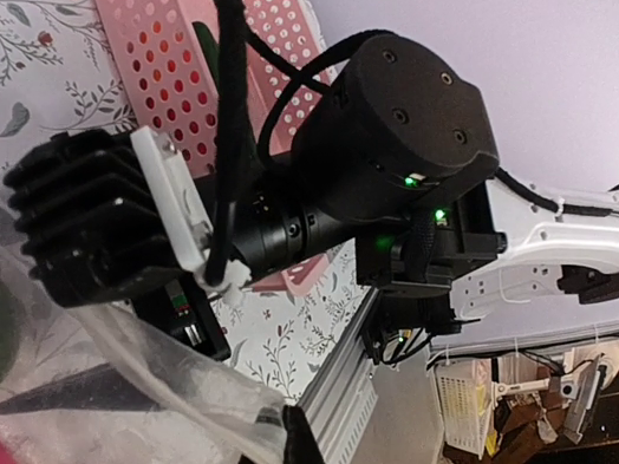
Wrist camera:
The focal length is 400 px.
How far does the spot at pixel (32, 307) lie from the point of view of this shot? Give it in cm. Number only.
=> 18.3
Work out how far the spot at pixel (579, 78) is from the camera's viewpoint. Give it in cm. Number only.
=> 55.4
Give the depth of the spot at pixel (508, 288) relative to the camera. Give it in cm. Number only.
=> 44.2
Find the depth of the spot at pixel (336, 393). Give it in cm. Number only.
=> 46.1
